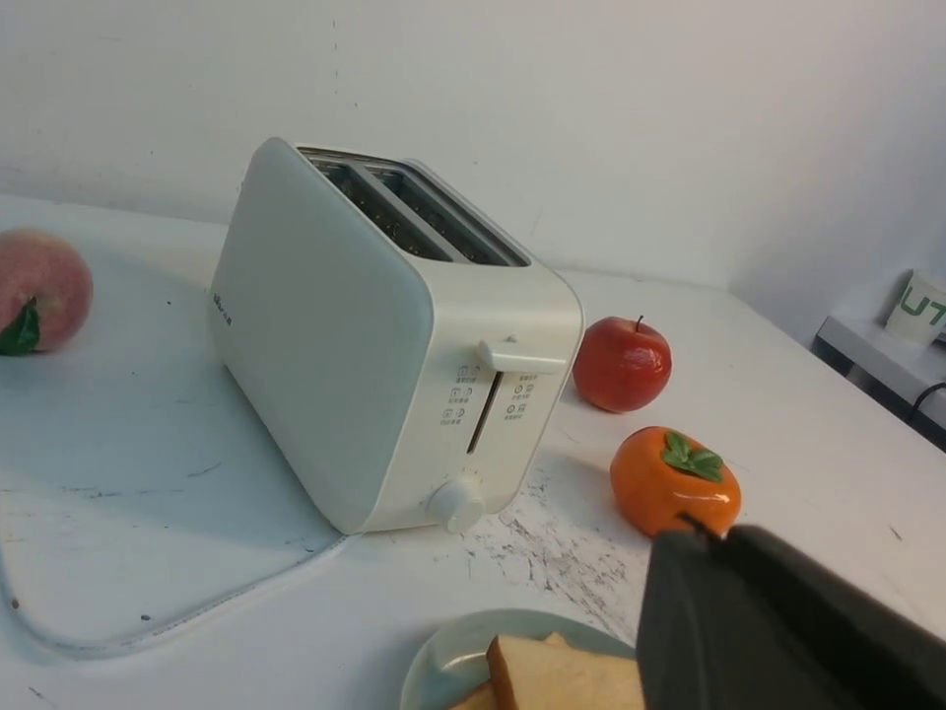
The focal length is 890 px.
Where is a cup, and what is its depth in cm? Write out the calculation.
Position in the image: (925, 306)
Endpoints: (910, 342), (941, 282)
Size in the image = √((941 - 910)² + (342 - 282)²) = 68 px
Real size ≈ 8.5 cm
Depth = focal length · real size / size in the image = 890 · 8.5 / 68 = 111.2 cm
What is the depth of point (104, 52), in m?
0.722
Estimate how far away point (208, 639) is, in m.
0.402
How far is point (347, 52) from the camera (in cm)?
79.2
